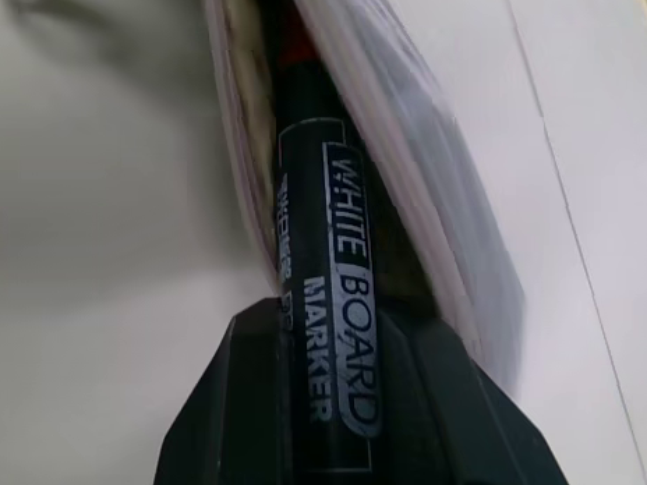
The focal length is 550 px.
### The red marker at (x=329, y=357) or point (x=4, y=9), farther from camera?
Point (x=4, y=9).

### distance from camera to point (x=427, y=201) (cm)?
9.4 centimetres.

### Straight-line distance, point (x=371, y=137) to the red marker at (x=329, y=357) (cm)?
3.8 centimetres.

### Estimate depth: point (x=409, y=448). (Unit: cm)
7.3 centimetres.

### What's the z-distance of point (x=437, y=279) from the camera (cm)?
9.5 centimetres.

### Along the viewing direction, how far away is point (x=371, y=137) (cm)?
9.5 centimetres.

